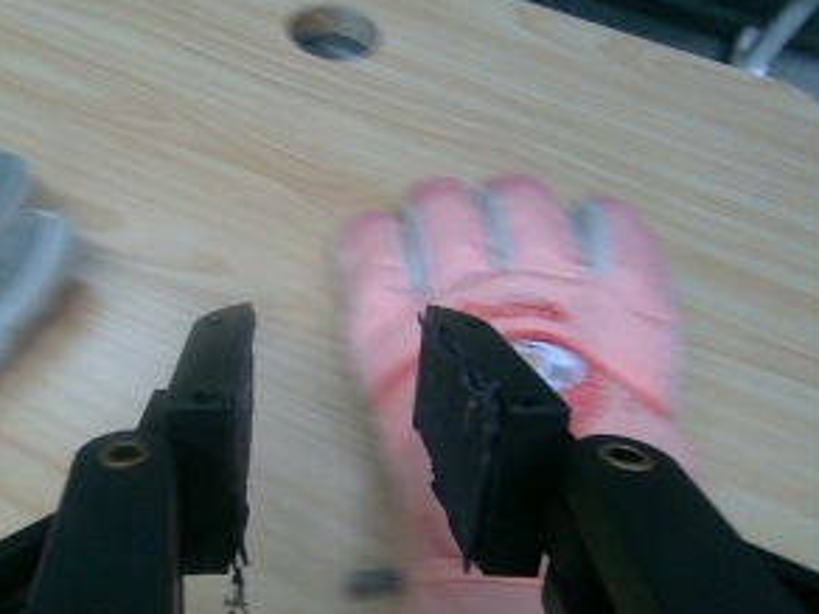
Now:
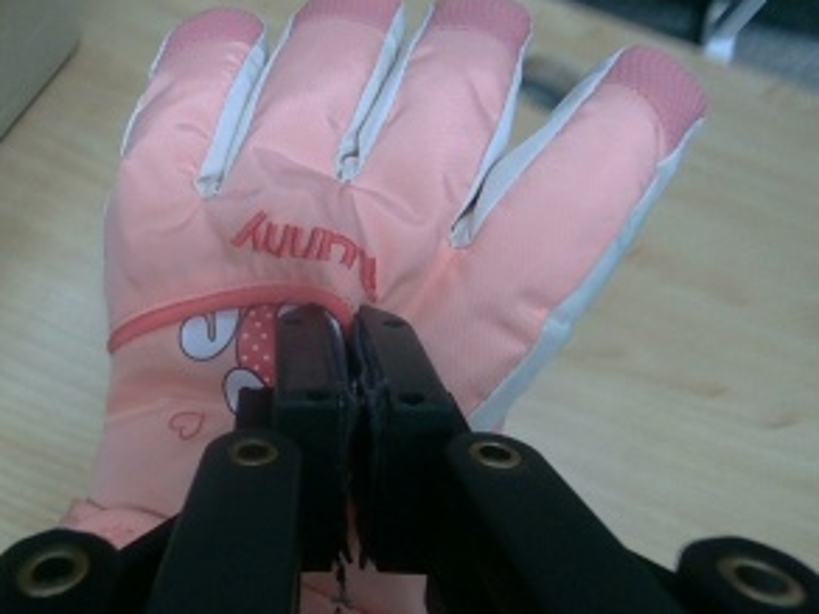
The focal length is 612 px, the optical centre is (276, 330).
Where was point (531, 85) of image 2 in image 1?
[312, 32]
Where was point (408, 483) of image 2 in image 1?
on the gripper
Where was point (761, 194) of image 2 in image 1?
[564, 146]
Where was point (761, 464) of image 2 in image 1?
hidden
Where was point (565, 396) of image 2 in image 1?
hidden
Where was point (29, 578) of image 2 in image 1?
on the gripper
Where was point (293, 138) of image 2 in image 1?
moved
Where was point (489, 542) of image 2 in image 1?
on the gripper
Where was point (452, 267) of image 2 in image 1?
moved
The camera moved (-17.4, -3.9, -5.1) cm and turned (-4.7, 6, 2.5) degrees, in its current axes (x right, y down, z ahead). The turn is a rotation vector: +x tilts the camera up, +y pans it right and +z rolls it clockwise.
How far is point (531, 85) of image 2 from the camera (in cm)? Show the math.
In image 1: (312, 32)
Lens distortion: small
With the camera's turn undone = (312, 32) rotated by (4.7, -6, -2.5) degrees = (233, -33)
Parallax in x = 233 - 531 = -298 px
Pixels from centre = 233 - 276 = -43 px
Depth = (focal length * move right - pixels from centre * move ahead) / parallax = (612 * (-17.4) - (-43) * (-5.1)) / (-298) = (-10648.8 - 219.3) / (-298) = -10868.1 / (-298) = 36.5 cm
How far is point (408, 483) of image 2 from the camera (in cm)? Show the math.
In image 1: it moves with the camera, so can't triangulate
Depth by eye: about 7.9 cm
